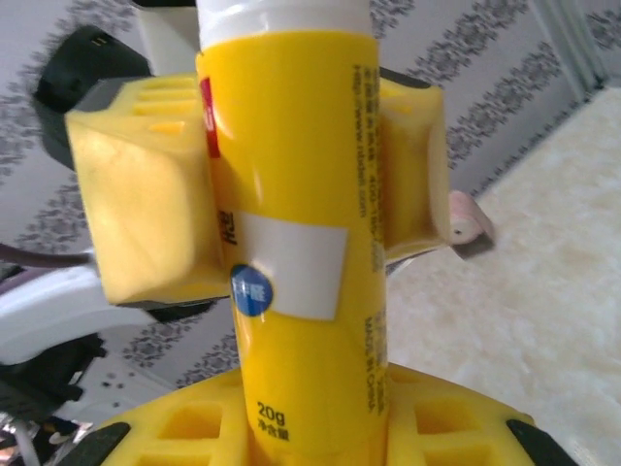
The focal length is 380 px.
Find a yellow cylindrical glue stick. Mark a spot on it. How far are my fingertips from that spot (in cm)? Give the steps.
Where the fingertips would meet: at (313, 381), depth: about 9.3 cm
Yellow cylindrical glue stick: at (289, 77), depth: about 4.6 cm
Ahead = object depth - fingertip depth = 4.6 - 9.3 = -4.7 cm
Right of the fingertips: about -0.3 cm
Down from the fingertips: about -5.5 cm
Distance = sqrt(ahead^2 + right^2 + down^2) = sqrt((-4.7)^2 + (-0.3)^2 + (-5.5)^2) = 7.2 cm
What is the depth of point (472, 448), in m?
0.06
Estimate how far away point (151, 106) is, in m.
0.07
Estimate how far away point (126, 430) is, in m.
0.06
